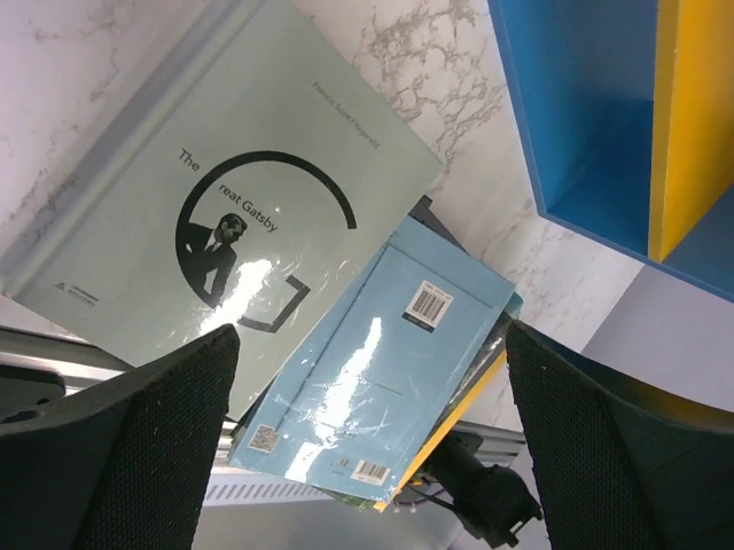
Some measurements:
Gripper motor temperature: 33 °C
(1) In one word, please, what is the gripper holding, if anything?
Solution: Nothing
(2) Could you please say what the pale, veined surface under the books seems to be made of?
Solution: It seems to be marble or a marble-look material.
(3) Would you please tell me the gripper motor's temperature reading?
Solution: The gripper motor temperature reads 33 °C.
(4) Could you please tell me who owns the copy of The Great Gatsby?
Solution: I can't tell from the photo.
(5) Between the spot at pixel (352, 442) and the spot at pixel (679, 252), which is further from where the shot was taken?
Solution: The spot at pixel (679, 252)
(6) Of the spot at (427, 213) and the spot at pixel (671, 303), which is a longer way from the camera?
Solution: The spot at pixel (671, 303)
